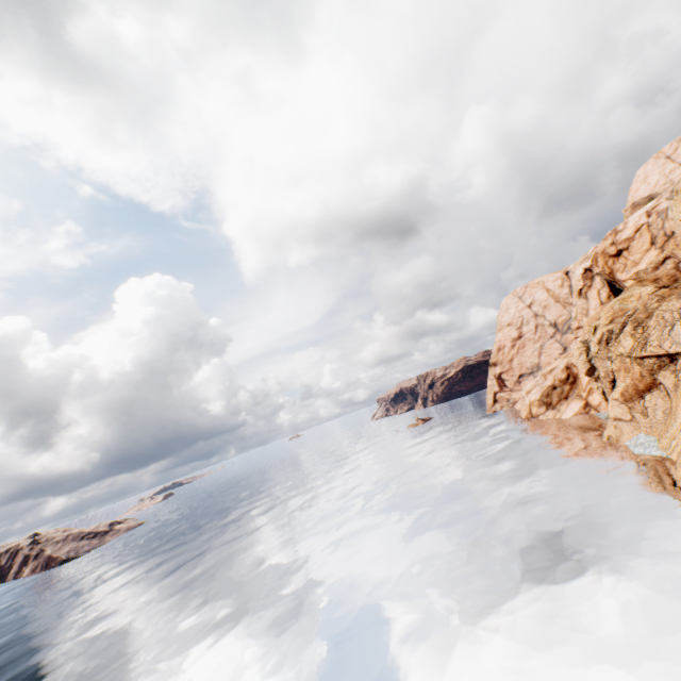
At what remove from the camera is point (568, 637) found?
16.7 m

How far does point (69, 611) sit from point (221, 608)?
36.6m

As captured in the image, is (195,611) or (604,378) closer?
(195,611)

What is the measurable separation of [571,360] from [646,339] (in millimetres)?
23042

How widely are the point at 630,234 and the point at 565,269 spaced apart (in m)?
27.6

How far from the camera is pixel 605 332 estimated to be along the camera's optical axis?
42.3 meters

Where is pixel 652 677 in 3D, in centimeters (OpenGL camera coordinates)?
(1255, -1353, -1368)

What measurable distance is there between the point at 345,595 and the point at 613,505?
2223 cm

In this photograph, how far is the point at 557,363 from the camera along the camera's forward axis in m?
66.2

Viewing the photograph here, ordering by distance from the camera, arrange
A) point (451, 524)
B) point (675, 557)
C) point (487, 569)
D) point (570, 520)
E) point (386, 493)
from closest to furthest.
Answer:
point (675, 557) → point (487, 569) → point (570, 520) → point (451, 524) → point (386, 493)

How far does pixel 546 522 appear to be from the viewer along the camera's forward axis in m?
27.4

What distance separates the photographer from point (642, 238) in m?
51.4

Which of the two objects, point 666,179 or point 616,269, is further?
point 666,179

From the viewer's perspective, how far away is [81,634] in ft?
133

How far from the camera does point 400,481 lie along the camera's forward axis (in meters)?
54.2

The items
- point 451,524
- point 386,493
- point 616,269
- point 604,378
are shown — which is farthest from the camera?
point 616,269

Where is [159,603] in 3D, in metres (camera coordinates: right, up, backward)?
(-21.75, -31.57, -40.81)

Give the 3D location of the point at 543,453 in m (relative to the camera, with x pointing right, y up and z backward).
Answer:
(25.56, -14.29, -42.94)

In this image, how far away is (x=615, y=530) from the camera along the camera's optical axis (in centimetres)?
2339

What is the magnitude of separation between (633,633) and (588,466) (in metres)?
22.1

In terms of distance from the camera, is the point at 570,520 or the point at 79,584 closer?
the point at 570,520

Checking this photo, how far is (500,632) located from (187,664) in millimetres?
23858

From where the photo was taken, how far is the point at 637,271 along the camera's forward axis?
4759 centimetres
